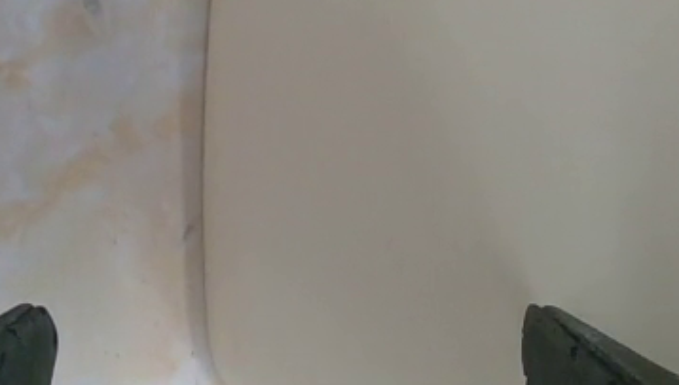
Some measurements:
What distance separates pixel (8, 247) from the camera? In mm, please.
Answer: The depth is 190 millimeters.
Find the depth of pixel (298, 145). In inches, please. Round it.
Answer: I'd say 8 inches.
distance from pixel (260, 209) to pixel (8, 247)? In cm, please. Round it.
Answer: Close to 6 centimeters.
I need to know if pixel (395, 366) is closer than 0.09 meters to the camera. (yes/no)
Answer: No.
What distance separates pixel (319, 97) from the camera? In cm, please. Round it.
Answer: Somewhere near 19 centimeters.
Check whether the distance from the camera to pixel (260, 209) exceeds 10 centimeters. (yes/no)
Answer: Yes.
